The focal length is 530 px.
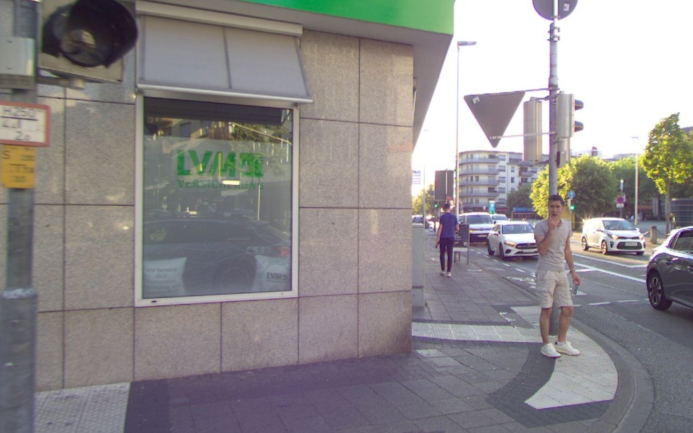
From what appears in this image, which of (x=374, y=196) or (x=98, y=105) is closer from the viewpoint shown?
(x=98, y=105)

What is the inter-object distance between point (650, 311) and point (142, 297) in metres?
7.67

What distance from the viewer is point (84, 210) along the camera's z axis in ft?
15.6

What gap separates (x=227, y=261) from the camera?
17.0ft

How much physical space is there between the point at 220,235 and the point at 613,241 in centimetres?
1975

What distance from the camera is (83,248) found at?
4.77 meters

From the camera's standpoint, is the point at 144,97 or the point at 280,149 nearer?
the point at 144,97

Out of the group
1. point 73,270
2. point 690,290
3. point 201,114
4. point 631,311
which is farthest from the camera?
point 201,114

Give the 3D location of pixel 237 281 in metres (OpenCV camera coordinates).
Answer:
(-1.04, 0.60, 5.22)

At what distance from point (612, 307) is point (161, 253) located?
7395 mm

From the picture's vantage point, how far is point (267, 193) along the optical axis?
17.5ft

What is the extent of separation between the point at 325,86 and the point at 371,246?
1.66 metres

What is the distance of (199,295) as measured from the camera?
5.09 metres

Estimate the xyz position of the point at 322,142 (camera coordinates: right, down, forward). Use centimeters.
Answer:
(-24, -73, 545)

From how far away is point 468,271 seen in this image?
46.4ft

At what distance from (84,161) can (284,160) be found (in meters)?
1.73

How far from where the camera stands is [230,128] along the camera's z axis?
11417 millimetres

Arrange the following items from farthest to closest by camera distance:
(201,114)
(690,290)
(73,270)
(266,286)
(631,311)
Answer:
(201,114) > (631,311) > (690,290) > (266,286) > (73,270)

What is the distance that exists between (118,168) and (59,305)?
1208mm

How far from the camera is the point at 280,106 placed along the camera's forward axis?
5.27m

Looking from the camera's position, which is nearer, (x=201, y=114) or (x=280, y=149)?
(x=280, y=149)

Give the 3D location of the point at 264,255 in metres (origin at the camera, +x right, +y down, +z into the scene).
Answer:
(-0.80, 0.36, 5.30)

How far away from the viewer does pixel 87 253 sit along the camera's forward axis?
4.77 m
